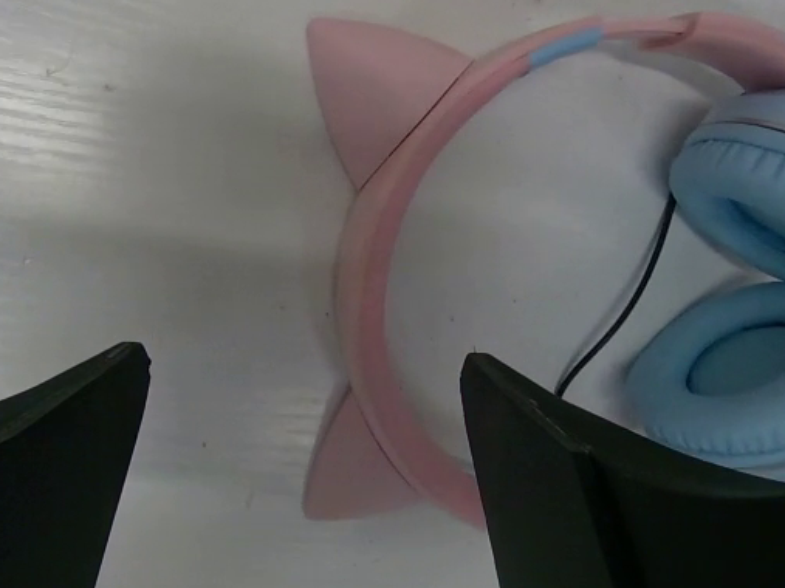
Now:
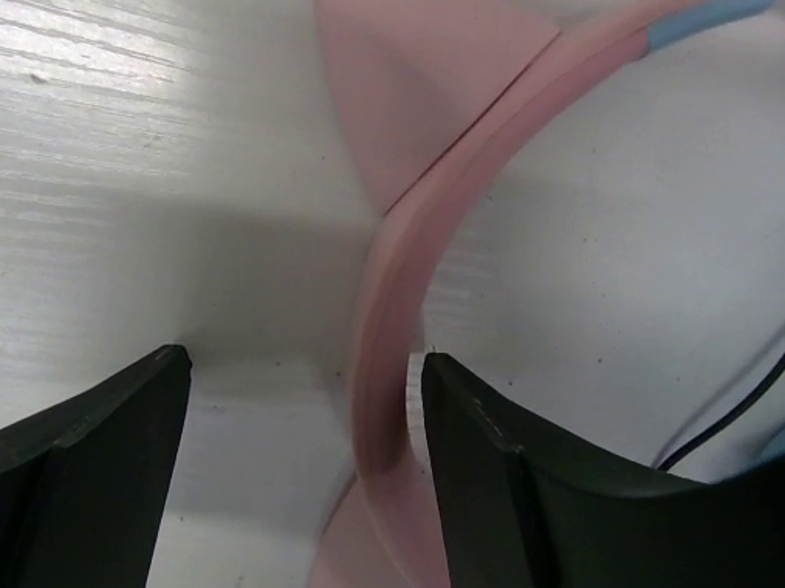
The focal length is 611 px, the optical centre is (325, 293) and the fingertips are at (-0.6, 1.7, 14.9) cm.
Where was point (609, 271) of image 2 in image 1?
[514, 232]
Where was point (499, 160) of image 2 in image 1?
[436, 146]
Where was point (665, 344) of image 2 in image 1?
[557, 286]
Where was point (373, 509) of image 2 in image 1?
[371, 418]
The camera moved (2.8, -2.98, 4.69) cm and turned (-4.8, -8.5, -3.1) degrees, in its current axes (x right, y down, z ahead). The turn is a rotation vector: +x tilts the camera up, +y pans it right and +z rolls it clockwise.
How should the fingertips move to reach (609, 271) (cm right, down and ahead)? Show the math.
Same point in image 1: (514, 232)
Lens distortion: small
Without the rotation = (514, 232) rotated by (4.8, 8.5, 3.1) degrees = (627, 188)
Parallax in y = 188 − 271 = -83 px
Pixels from centre = 188 − 293 = -105 px
Depth = (focal length × move down − pixels from centre × move ahead) ÷ parallax = (611 × (-2.98) − (-105) × 4.69) ÷ (-83) = (-1820.78 − (-492.45)) ÷ (-83) = -1328.33 ÷ (-83) = 16.0 cm
Right of the camera = (x − centre x) × depth ÷ focal length = (609 − 325) × 16.0 ÷ 611 = 7.4 cm
Down from the camera = (y − centre y) × depth ÷ focal length = (271 − 293) × 16.0 ÷ 611 = -0.6 cm
Offset = (right, down, depth) − fingertips = (7.4, -0.6, 16.0) − (-0.6, 1.7, 14.9) = (8.0, -2.3, 1.1) cm
Between the fingers? no
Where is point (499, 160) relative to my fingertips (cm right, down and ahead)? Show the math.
Same point in image 1: (436, 146)
Lens distortion: small
Without the rotation = (436, 146) rotated by (4.8, 8.5, 3.1) degrees = (547, 93)
Parallax in y = 93 − 160 = -67 px
Pixels from centre = 93 − 293 = -200 px
Depth = (focal length × move down − pixels from centre × move ahead) ÷ parallax = (611 × (-2.98) − (-200) × 4.69) ÷ (-67) = (-1820.78 − (-938)) ÷ (-67) = -882.78 ÷ (-67) = 13.2 cm
Right of the camera = (x − centre x) × depth ÷ focal length = (499 − 325) × 13.2 ÷ 611 = 3.8 cm
Down from the camera = (y − centre y) × depth ÷ focal length = (160 − 293) × 13.2 ÷ 611 = -2.9 cm
Offset = (right, down, depth) − fingertips = (3.8, -2.9, 13.2) − (-0.6, 1.7, 14.9) = (4.4, -4.6, -1.7) cm
Between the fingers? no
